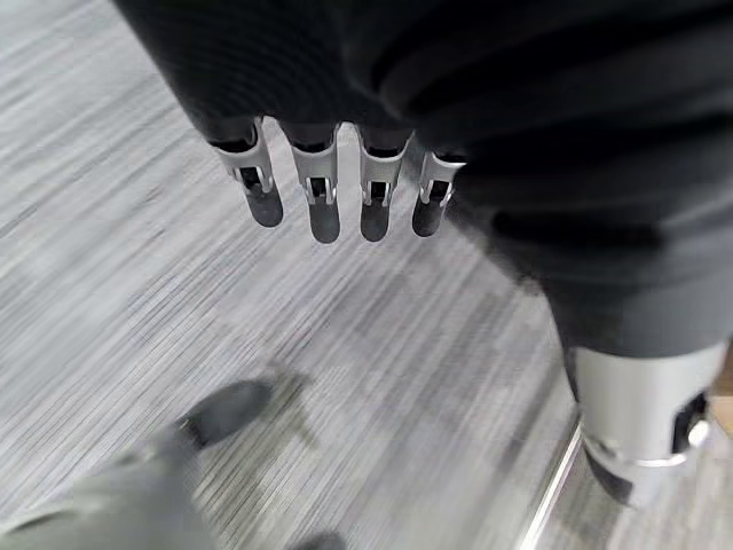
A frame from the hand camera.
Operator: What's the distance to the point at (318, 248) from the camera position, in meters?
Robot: 0.596 meters
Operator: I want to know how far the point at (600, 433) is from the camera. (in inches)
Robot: 3.7 inches
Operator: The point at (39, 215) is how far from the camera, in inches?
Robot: 20.6 inches
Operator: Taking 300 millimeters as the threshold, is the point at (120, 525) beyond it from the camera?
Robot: Nope
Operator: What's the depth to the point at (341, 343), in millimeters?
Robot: 561 millimeters
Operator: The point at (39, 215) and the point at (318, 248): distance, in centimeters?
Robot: 40.5 centimeters
